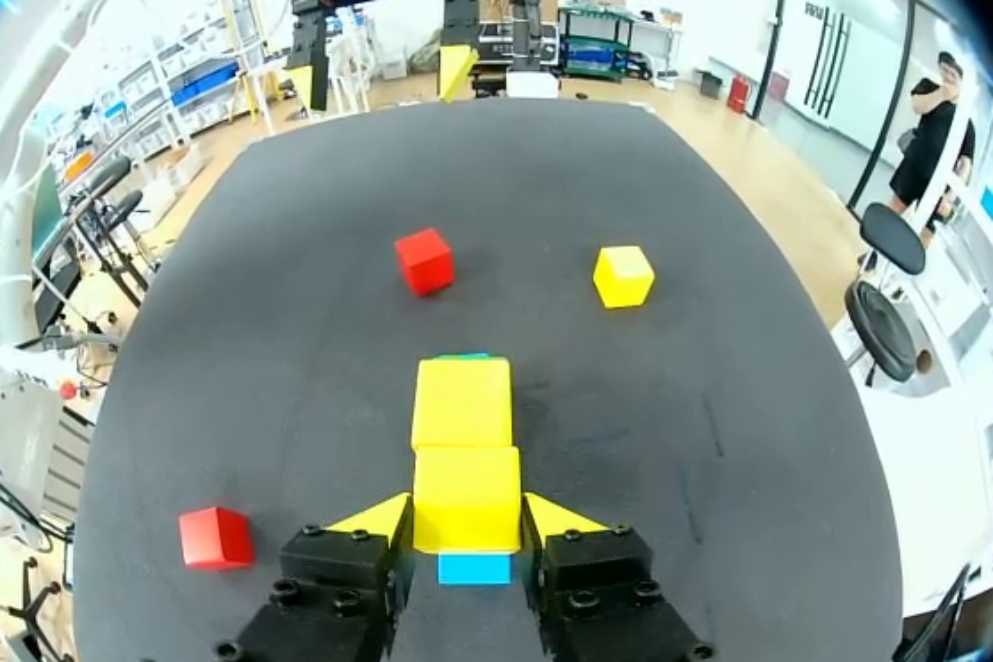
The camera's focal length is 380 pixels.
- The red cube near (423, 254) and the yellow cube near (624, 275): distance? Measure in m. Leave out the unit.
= 0.133
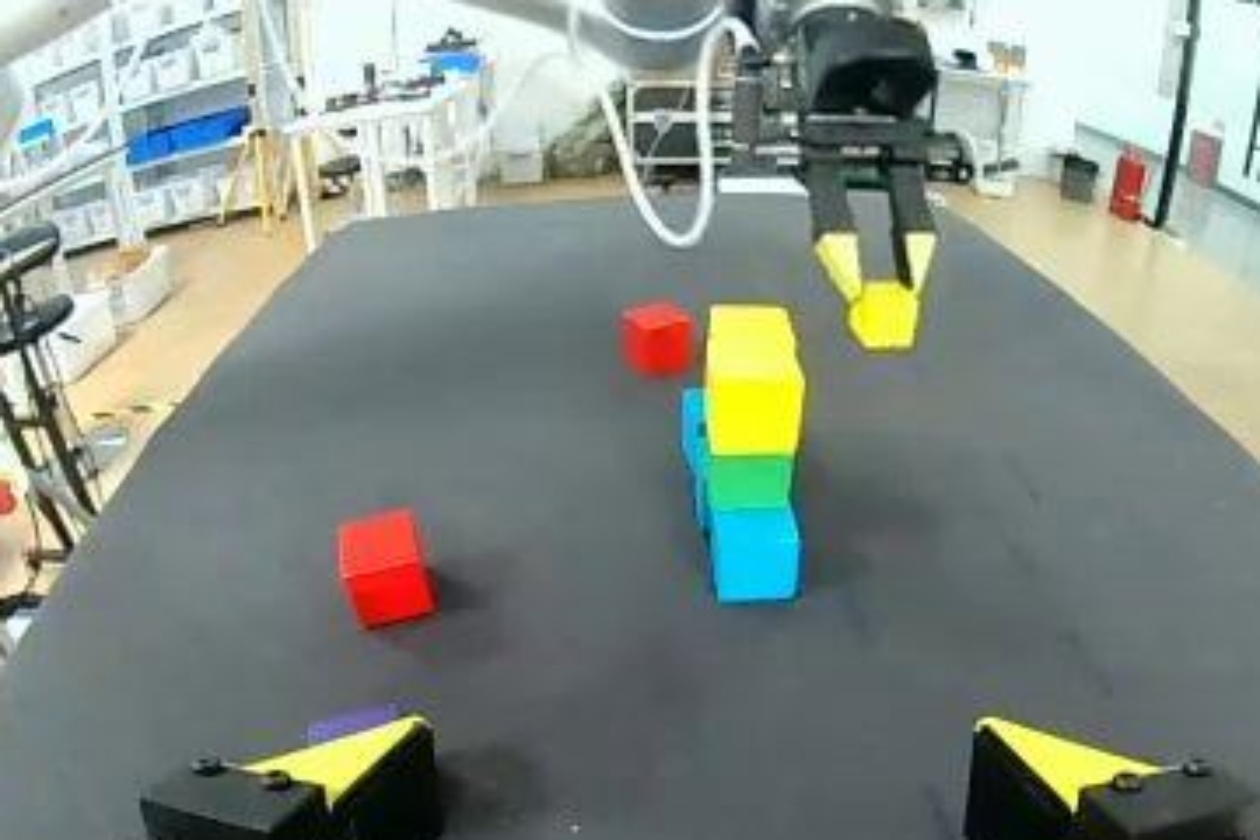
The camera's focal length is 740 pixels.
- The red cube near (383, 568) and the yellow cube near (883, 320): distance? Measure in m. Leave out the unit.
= 0.310
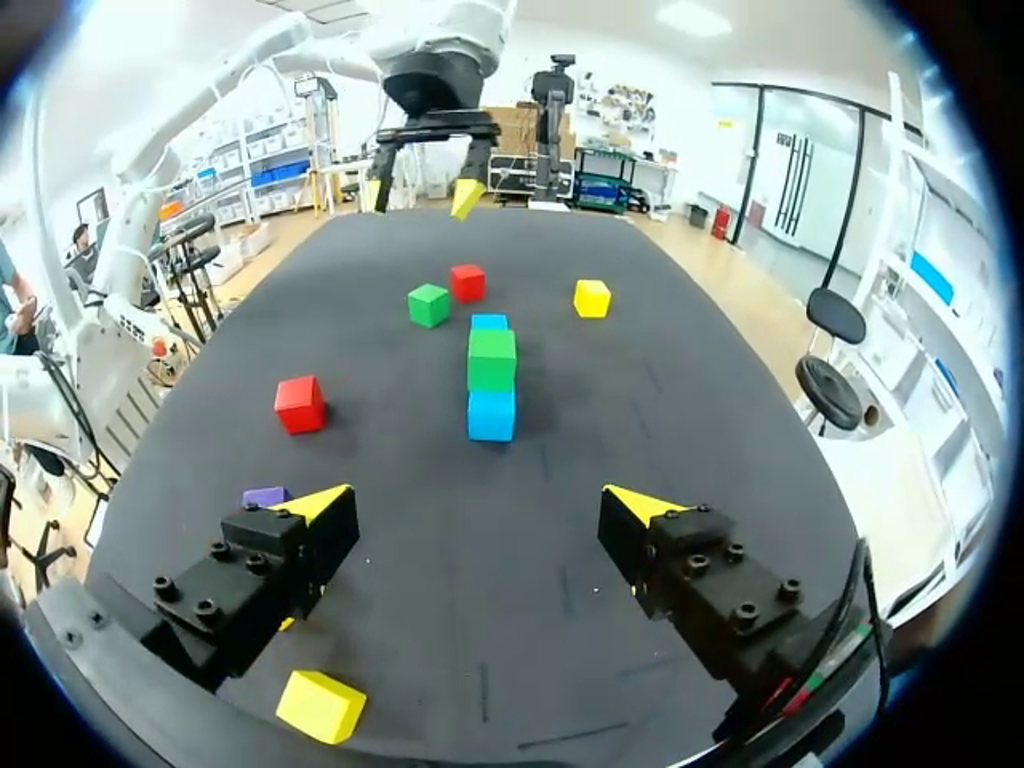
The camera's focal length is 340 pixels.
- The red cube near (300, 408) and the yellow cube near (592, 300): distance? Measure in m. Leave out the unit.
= 0.295
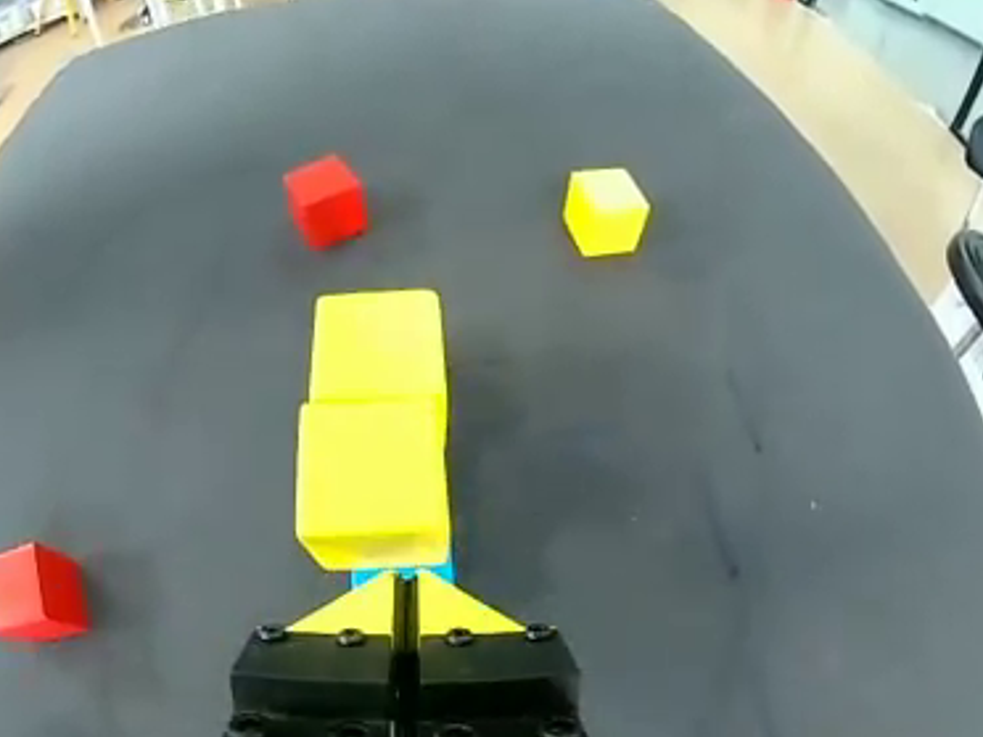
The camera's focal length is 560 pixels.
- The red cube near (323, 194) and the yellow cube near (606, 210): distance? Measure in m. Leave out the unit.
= 0.132
